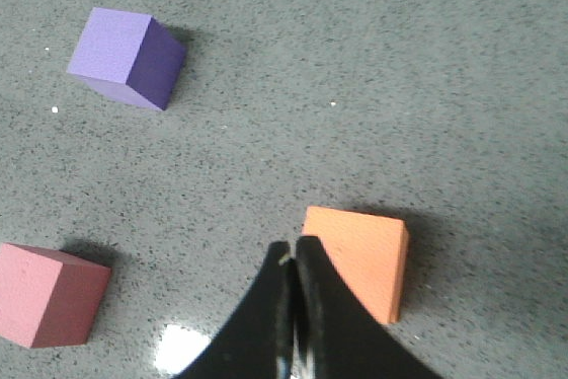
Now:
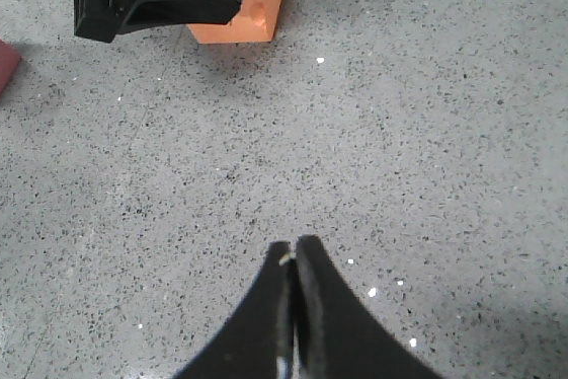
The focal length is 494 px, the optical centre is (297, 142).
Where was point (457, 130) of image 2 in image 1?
out of view
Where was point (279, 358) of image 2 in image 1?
on the gripper
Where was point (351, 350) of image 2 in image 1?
on the gripper
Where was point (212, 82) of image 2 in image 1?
hidden
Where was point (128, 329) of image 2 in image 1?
out of view
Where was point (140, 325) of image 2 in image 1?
out of view
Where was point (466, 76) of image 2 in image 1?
out of view
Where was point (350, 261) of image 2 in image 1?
out of view
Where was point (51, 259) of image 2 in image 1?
out of view
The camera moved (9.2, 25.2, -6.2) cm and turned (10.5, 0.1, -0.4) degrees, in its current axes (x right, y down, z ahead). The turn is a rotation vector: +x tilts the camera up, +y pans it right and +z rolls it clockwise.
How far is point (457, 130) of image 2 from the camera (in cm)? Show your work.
Same point in image 1: out of view, so can't triangulate
Depth by eye ≈ 28.9 cm
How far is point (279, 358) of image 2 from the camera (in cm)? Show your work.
Same point in image 1: it moves with the camera, so can't triangulate
Depth by eye ≈ 6.9 cm
